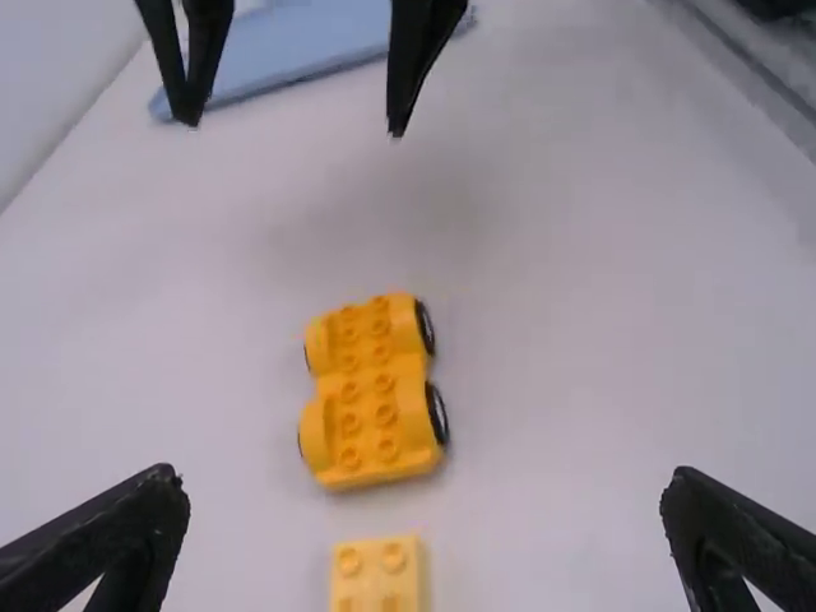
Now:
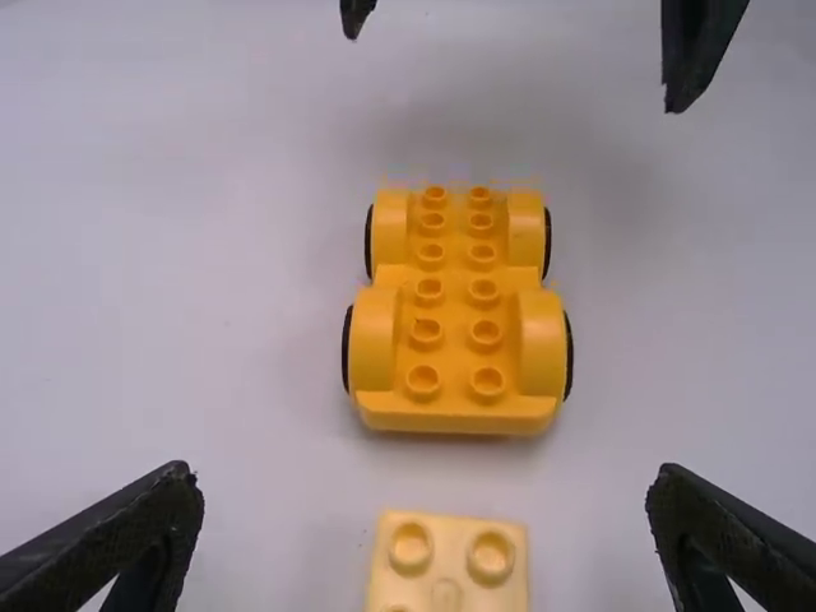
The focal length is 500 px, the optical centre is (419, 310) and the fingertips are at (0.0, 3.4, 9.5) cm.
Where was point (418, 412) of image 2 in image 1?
[351, 477]
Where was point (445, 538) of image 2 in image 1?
[367, 552]
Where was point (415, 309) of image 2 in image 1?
[343, 406]
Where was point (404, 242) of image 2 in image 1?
[329, 358]
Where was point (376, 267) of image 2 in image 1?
[316, 380]
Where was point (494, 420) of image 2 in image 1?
[396, 471]
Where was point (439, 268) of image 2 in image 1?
[355, 371]
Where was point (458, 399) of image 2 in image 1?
[373, 463]
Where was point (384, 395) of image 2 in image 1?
[329, 472]
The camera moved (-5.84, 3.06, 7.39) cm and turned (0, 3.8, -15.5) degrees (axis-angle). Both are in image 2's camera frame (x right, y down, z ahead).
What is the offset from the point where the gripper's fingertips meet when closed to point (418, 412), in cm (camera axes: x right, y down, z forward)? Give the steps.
Match in image 1: (351, 477)
Lens distortion: small
With the camera's turn undone = (351, 477) rotated by (0, -3.8, 15.5) degrees = (274, 450)
Disparity in x = 274 − 418 = -144 px
Pixels from centre = 274 − 419 = -145 px
Depth = (focal length × move right − pixels from centre × move ahead) / disparity = (500 × (-5.84) − (-145) × 7.39) / (-144) = (-2920 − (-1071.55)) / (-144) = -1848.45 / (-144) = 12.8 cm
Right of the camera = (x − centre x) × depth / focal length = (418 − 419) × 12.8 / 500 = 0.0 cm
Down from the camera = (y − centre y) × depth / focal length = (412 − 310) × 12.8 / 500 = 2.6 cm
Offset = (right, down, depth) − fingertips = (0.0, 2.6, 12.8) − (0.0, 3.4, 9.5) = (0.0, -0.8, 3.3) cm
Between the fingers? no
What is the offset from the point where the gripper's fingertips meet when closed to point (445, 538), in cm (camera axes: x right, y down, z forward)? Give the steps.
Match in image 1: (367, 552)
Lens distortion: small
With the camera's turn undone = (367, 552) rotated by (0, -3.8, 15.5) degrees = (270, 528)
Disparity in x = 270 − 445 = -175 px
Pixels from centre = 270 − 419 = -149 px
Depth = (focal length × move right − pixels from centre × move ahead) / disparity = (500 × (-5.84) − (-149) × 7.39) / (-175) = (-2920 − (-1101.11)) / (-175) = -1818.89 / (-175) = 10.4 cm
Right of the camera = (x − centre x) × depth / focal length = (445 − 419) × 10.4 / 500 = 0.5 cm
Down from the camera = (y − centre y) × depth / focal length = (538 − 310) × 10.4 / 500 = 4.7 cm
Offset = (right, down, depth) − fingertips = (0.5, 4.7, 10.4) − (0.0, 3.4, 9.5) = (0.5, 1.3, 0.9) cm
Between the fingers? maybe
